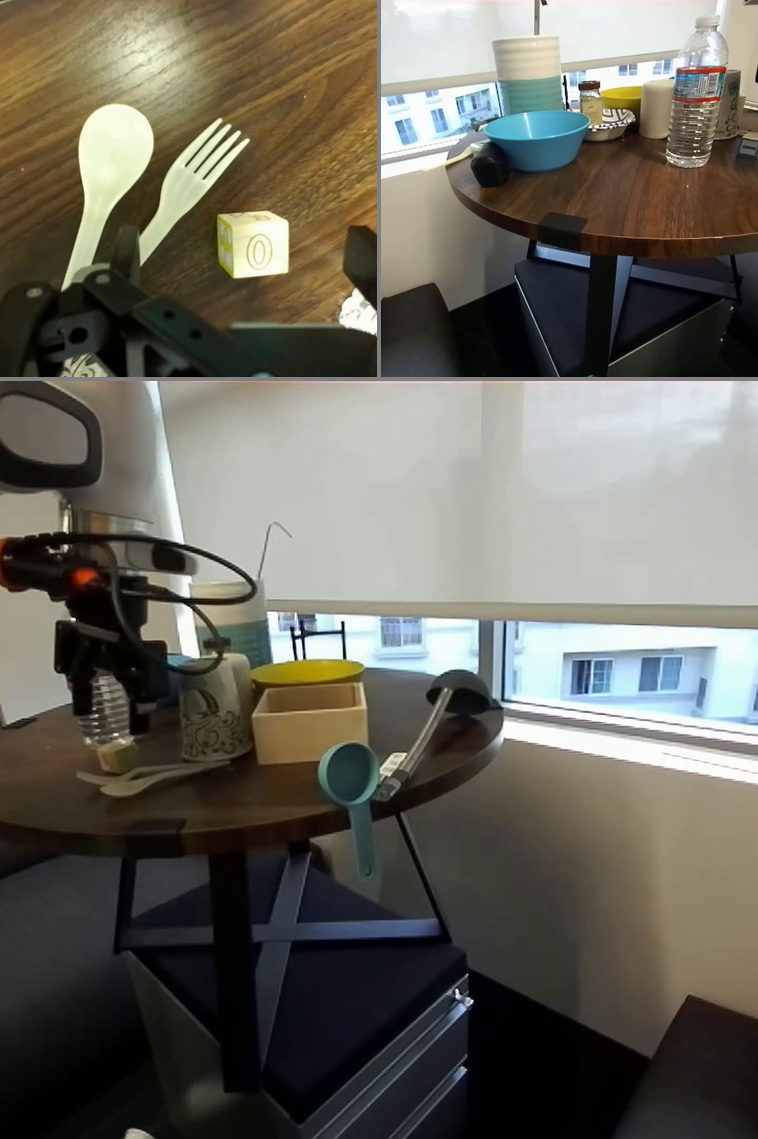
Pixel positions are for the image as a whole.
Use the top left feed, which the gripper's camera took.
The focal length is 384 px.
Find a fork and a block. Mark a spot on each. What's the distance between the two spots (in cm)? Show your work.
Fork: at (183, 189), depth ≈ 21.2 cm
Block: at (253, 245), depth ≈ 20.1 cm
Gap in the image plane ≈ 4.7 cm
Depth gap = 21.2 - 20.1 = 1.1 cm
Straight-line distance = sqrt(gap in the image plane^2 + depth gap^2) = sqrt(4.7^2 + 1.1^2) = 4.8 cm
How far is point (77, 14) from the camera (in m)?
0.19
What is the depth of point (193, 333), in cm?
8.5
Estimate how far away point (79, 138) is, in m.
0.20
